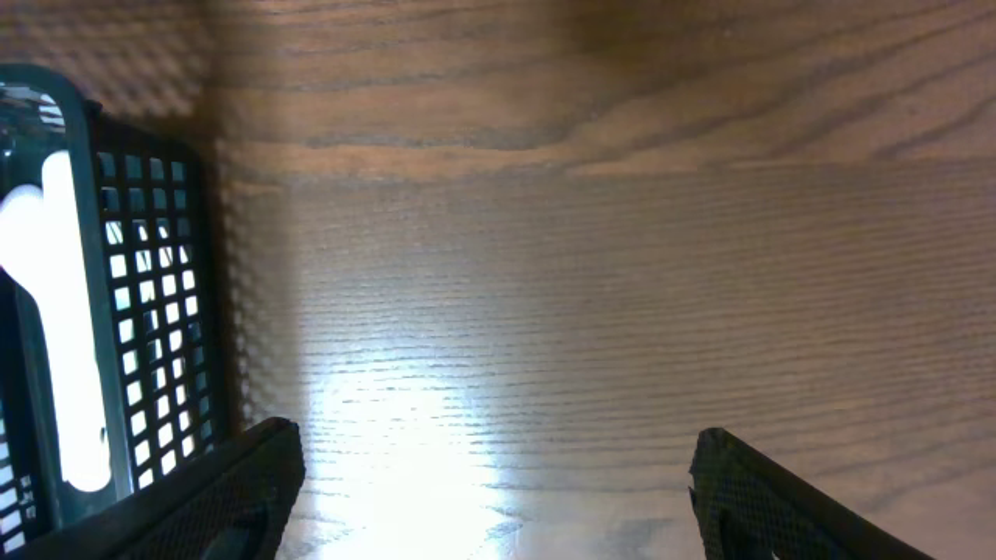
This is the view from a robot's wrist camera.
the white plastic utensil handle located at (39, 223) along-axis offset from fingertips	16 centimeters
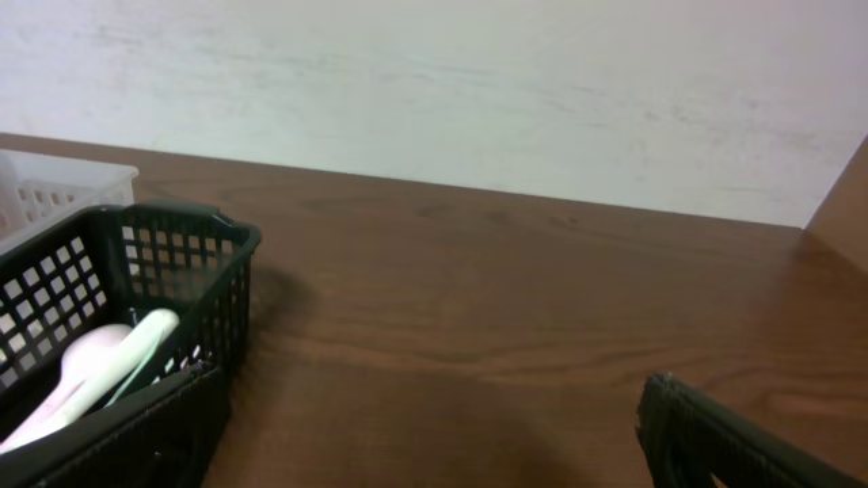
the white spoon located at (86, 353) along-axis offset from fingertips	15 centimeters
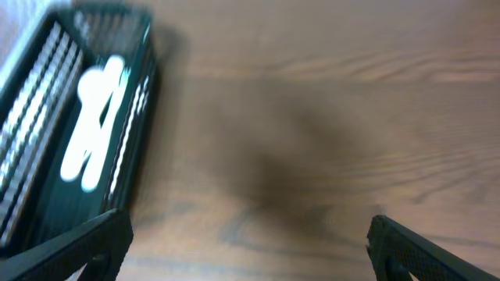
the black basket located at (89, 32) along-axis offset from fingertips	28 centimeters
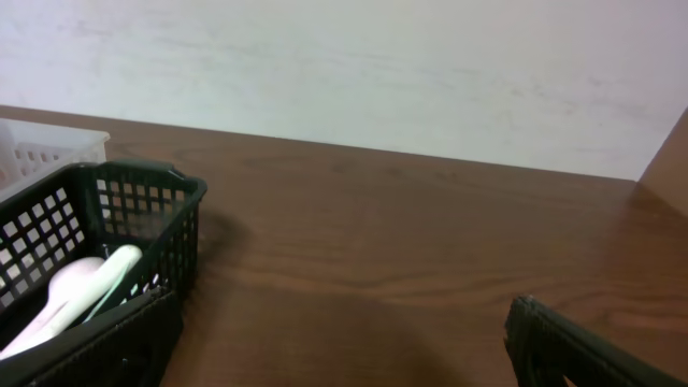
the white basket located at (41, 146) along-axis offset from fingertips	26 centimeters
